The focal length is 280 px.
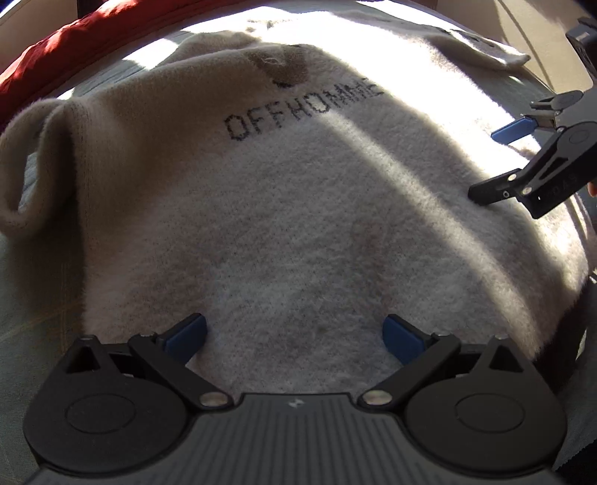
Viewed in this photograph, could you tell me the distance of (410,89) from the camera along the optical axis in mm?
222

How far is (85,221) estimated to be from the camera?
154mm

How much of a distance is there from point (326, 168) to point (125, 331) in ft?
0.53

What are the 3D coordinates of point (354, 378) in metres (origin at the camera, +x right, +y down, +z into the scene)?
(0.029, 0.062, 0.123)

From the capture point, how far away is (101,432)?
0.04 meters

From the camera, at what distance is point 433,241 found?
0.498ft

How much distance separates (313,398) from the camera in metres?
0.06

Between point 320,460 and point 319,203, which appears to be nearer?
point 320,460

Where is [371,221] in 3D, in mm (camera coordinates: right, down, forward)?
(45, -18, 160)

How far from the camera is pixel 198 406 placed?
0.06m

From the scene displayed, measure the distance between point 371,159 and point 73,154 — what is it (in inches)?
8.31

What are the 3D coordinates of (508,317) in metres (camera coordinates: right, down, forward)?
(0.128, 0.040, 0.128)

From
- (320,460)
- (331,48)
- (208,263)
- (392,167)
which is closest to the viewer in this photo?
(320,460)

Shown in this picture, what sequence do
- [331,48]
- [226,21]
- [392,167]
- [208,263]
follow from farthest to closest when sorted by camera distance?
1. [226,21]
2. [331,48]
3. [392,167]
4. [208,263]

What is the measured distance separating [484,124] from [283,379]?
27.4 cm

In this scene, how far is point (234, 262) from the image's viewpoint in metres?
0.15

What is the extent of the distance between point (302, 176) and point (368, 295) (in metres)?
0.09

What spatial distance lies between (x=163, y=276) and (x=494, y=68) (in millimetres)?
525

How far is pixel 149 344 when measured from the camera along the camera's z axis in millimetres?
82

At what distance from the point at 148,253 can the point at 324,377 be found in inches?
4.94

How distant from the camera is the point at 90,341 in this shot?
0.08 meters

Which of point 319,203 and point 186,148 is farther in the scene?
point 186,148

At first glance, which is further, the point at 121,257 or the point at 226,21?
the point at 226,21
